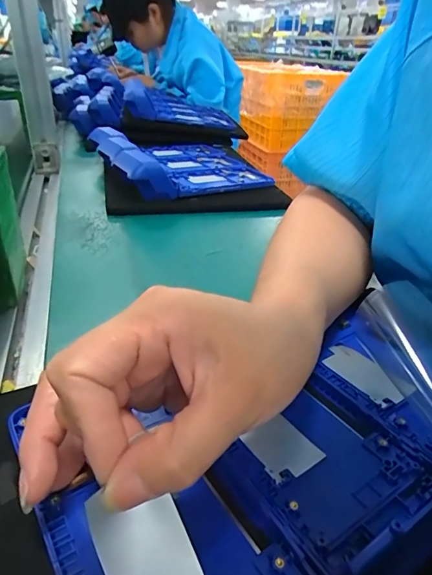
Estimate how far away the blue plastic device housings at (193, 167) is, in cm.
65.0
